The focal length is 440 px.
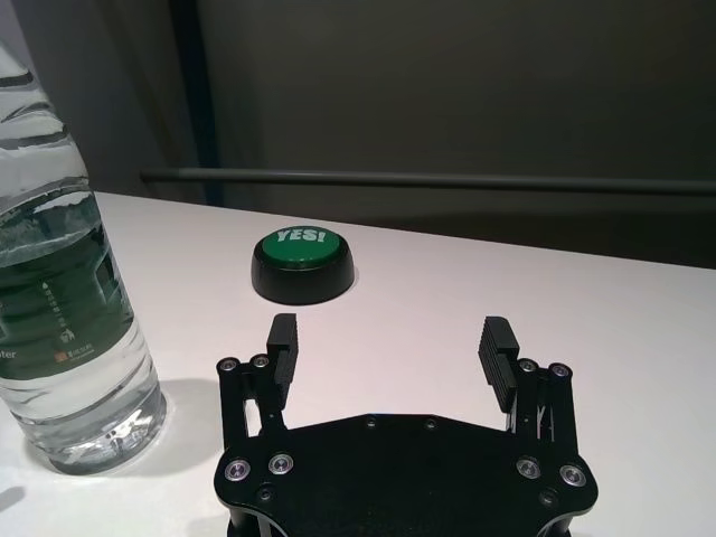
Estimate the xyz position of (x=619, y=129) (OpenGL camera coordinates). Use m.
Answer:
(0.499, 0.278, -0.843)

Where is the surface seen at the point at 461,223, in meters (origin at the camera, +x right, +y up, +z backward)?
(0.229, 0.114, -1.001)

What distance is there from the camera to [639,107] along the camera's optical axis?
819mm

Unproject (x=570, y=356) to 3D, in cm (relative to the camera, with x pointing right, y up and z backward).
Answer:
(14.5, -5.7, -30.3)

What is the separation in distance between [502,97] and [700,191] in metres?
0.370

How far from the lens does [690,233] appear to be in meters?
0.932

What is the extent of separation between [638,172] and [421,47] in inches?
19.74

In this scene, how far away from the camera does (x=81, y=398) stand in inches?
7.89

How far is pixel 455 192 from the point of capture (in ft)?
3.177

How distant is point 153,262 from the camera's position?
0.418m

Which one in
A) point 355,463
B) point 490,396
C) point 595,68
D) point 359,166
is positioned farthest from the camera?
point 359,166

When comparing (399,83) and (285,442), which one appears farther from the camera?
(399,83)

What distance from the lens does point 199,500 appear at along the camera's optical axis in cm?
21.4

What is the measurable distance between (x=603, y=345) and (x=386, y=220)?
0.740m

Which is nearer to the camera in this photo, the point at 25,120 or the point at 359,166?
the point at 25,120

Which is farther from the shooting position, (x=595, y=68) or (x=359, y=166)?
(x=359, y=166)

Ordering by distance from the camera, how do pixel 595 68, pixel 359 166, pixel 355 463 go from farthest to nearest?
pixel 359 166, pixel 595 68, pixel 355 463

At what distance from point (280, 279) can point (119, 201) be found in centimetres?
32.7

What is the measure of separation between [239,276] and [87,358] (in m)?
0.203

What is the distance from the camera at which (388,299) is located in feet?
1.197

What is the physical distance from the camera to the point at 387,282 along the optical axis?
38.7 cm

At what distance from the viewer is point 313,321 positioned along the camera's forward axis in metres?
0.338

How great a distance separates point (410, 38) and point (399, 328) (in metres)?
0.680
